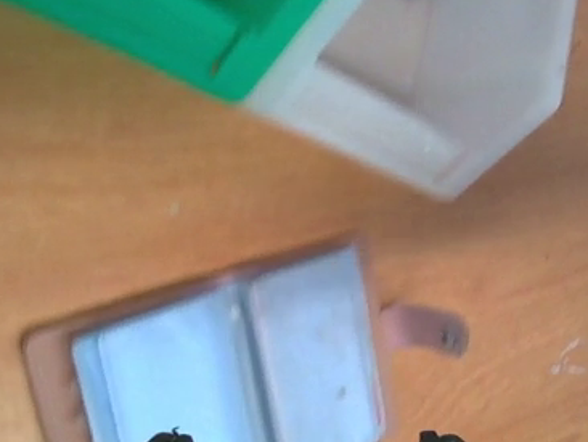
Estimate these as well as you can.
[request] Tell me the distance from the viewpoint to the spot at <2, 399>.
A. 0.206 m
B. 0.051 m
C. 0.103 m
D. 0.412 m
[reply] A
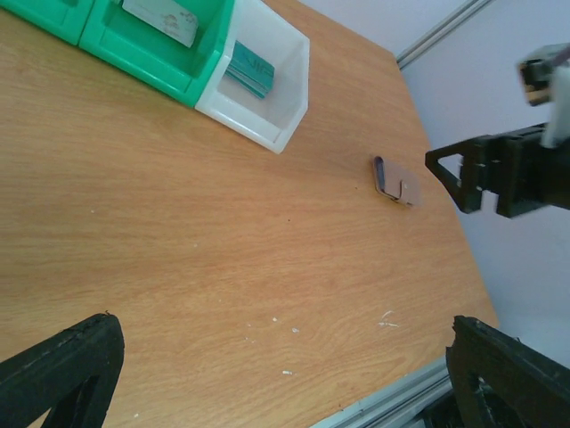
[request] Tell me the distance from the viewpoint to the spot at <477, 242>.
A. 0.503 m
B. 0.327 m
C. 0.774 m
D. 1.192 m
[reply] C
